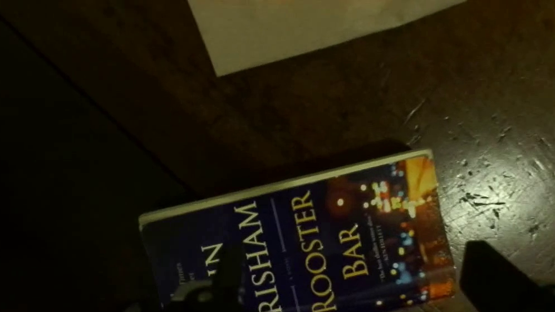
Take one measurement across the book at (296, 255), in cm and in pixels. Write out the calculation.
True size ~ 18.8 cm
Endpoints: (157, 288), (442, 221)
Size in pixels = sqrt((442 - 157)**2 + (288 - 221)**2) = 293 px
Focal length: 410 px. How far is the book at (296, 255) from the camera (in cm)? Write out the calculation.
Distance = focal length * true size / size in pixels = 410 * 18.8 / 293 = 26.3 cm
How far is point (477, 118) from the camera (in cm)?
28.1
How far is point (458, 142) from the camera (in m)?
0.283
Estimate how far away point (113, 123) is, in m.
0.274
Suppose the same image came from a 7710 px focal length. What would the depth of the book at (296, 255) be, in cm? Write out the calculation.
Distance = focal length * true size / size in pixels = 7710 * 18.8 / 293 = 494.7 cm
